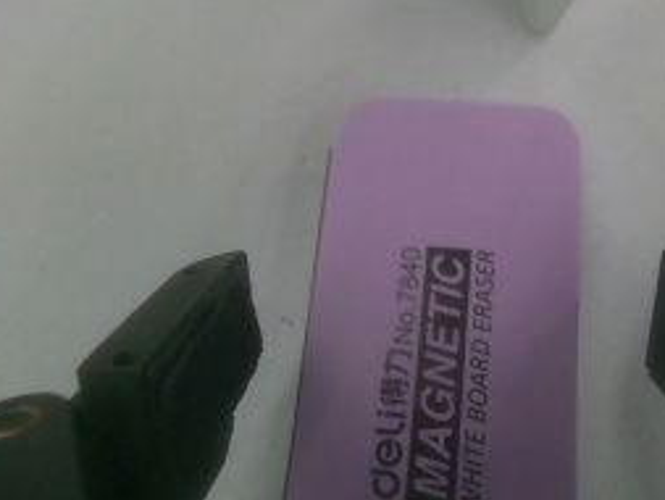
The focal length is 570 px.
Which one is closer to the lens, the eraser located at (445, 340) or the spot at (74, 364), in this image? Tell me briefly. It's the eraser located at (445, 340).
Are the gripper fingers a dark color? Yes, they're dark.
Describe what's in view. A purple Deli magnetic whiteboard eraser lies on a pale surface between two dark gripper fingers, with part of a light-colored object at the top edge.
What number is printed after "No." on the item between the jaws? 7840
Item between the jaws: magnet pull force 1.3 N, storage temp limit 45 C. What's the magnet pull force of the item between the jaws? 1.3 N
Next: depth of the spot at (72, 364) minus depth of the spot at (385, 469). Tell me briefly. The gap is 0.048 m.
